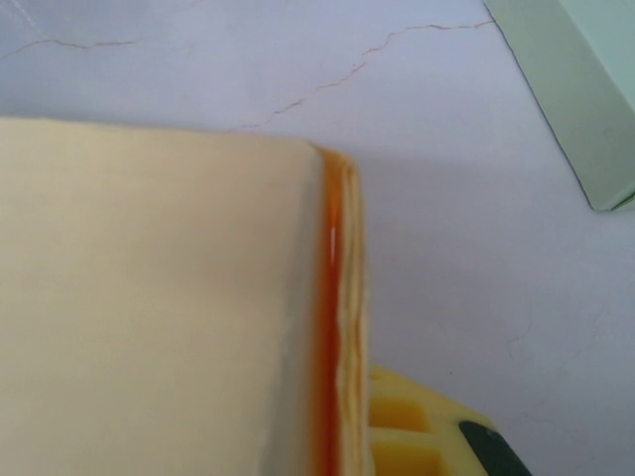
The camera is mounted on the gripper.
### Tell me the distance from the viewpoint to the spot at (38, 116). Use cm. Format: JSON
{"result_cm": 22.9}

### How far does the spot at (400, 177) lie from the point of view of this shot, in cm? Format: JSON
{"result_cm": 18.9}

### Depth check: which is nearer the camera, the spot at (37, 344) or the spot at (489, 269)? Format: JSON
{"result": "spot at (37, 344)"}

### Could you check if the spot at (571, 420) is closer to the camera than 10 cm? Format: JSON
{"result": false}

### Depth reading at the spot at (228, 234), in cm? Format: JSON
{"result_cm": 15.5}

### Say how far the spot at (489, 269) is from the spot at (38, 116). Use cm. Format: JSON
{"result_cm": 26.2}

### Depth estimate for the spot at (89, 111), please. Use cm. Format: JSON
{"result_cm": 22.7}

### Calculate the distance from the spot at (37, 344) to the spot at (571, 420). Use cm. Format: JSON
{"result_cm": 19.4}

